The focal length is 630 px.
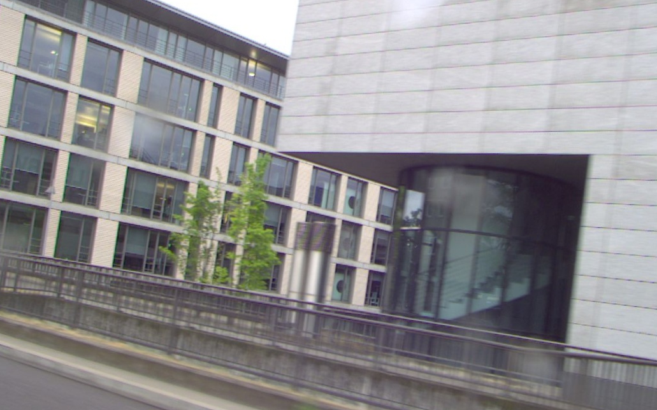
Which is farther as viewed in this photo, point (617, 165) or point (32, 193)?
point (32, 193)

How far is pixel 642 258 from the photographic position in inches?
501

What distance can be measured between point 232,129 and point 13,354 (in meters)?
41.2

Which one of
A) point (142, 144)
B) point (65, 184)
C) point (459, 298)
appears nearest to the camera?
point (459, 298)

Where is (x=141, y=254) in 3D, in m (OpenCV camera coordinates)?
(-13.05, 3.41, 44.13)

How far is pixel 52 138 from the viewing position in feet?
141

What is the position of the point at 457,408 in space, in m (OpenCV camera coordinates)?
(2.19, 3.30, 10.31)

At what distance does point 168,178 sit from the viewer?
45.2 metres

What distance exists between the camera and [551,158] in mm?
14513

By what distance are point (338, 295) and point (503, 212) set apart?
127 feet

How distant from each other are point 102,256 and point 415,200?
28800 mm

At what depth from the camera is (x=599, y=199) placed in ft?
44.0

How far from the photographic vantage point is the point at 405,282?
16908 mm

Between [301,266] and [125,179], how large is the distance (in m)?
24.4

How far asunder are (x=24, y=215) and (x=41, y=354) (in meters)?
40.6

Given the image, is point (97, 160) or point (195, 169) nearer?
point (97, 160)

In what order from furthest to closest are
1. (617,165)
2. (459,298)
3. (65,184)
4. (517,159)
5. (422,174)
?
(65,184) > (422,174) > (459,298) > (517,159) > (617,165)

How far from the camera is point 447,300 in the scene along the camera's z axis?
57.6 ft

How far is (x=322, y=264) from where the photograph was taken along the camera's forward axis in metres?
21.8

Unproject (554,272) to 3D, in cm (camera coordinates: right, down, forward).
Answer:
(589, 169, 1621)

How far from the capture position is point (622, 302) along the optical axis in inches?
502

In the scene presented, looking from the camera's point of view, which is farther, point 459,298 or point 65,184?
point 65,184

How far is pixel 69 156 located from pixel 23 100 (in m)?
4.05
